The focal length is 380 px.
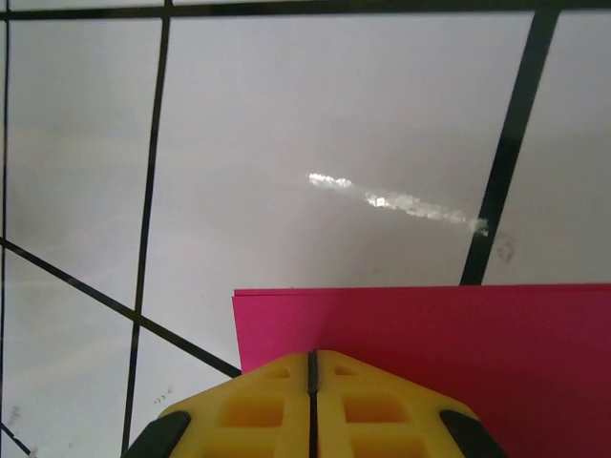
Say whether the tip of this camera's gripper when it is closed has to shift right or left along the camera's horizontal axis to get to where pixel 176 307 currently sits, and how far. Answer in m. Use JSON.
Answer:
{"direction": "left", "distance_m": 0.044}

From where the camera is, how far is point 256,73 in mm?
98

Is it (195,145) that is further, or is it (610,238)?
(195,145)

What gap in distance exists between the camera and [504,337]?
6.9 cm

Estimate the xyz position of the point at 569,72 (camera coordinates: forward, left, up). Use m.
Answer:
(0.065, -0.046, 0.028)

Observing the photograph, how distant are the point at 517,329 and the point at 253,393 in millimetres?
50

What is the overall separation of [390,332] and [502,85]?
53 mm

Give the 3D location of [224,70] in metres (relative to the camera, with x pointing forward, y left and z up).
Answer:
(0.103, 0.022, 0.045)

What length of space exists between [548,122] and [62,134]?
0.161 meters

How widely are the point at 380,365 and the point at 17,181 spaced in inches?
6.92

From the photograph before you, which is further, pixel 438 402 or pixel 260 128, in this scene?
pixel 260 128

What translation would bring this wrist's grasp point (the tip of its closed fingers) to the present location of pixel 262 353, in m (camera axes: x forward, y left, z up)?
(0.013, 0.014, 0.000)

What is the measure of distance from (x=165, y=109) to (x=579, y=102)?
0.106m

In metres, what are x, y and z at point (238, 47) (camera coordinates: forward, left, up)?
(0.100, 0.018, 0.050)

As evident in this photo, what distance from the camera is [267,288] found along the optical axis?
0.334 feet

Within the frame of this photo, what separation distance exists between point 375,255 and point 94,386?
0.132 metres

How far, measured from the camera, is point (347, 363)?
3.19 inches

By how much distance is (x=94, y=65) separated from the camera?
13.2 cm

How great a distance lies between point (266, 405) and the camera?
7.0cm

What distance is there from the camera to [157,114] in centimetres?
11.8

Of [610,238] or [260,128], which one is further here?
[260,128]

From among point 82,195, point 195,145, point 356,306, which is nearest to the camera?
point 356,306

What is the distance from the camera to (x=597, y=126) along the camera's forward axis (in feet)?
0.211

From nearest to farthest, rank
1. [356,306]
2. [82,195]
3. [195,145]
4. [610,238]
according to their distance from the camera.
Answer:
1. [610,238]
2. [356,306]
3. [195,145]
4. [82,195]

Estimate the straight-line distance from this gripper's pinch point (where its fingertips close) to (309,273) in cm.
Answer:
2.4

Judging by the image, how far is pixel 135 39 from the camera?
0.120 meters

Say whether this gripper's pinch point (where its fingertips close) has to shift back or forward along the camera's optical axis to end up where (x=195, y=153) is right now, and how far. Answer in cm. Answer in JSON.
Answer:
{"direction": "forward", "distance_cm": 1.8}
